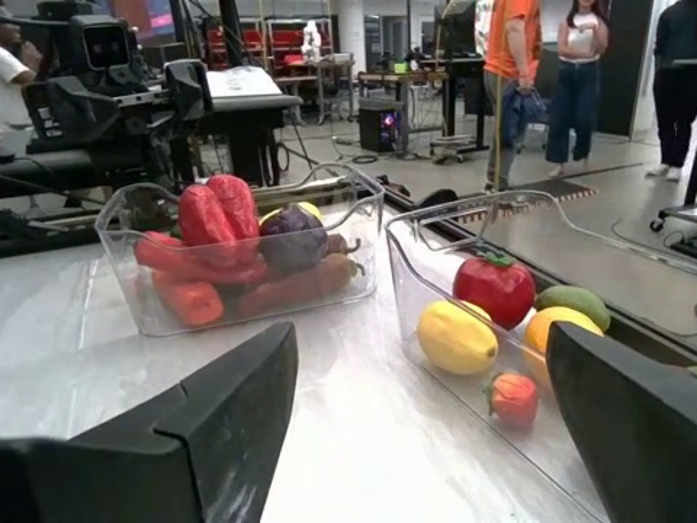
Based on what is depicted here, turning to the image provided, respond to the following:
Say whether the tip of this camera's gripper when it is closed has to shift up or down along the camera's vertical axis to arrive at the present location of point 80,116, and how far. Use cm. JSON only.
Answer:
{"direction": "up", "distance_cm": 16.5}

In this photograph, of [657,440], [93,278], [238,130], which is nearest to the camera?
[657,440]

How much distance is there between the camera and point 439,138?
5024mm

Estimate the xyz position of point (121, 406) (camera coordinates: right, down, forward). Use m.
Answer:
(-0.172, 0.110, 0.368)

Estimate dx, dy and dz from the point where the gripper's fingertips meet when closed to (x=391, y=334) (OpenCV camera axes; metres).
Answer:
(0.023, 0.048, 0.323)

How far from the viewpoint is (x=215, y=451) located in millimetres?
70

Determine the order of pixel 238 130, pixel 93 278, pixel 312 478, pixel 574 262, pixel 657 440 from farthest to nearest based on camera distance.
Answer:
pixel 574 262
pixel 238 130
pixel 93 278
pixel 312 478
pixel 657 440

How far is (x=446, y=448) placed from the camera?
0.306 m

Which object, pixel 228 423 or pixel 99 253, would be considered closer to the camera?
pixel 228 423

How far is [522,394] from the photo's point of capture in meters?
0.311

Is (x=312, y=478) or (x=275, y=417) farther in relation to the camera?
(x=312, y=478)

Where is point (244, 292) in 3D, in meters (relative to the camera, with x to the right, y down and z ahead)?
(-0.097, 0.030, 0.454)

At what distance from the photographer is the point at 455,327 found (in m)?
0.350

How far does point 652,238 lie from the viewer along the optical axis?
267.5 cm

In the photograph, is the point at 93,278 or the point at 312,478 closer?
the point at 312,478

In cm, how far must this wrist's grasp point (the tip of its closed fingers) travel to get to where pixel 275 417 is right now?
3.6

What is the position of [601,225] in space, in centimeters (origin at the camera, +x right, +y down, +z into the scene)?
(161.0, -22.5, 291.5)

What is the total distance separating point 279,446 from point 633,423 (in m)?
0.067

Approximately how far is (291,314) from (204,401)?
41.0cm

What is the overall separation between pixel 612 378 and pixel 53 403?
40.9cm

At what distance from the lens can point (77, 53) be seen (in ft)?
1.718

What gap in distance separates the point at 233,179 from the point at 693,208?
129.14 inches

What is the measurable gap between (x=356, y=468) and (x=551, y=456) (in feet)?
0.402

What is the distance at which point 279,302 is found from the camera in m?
0.470

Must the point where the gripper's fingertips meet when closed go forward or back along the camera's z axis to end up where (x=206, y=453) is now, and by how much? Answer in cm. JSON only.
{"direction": "back", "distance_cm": 4.2}

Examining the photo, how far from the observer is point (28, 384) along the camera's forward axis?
1.294ft
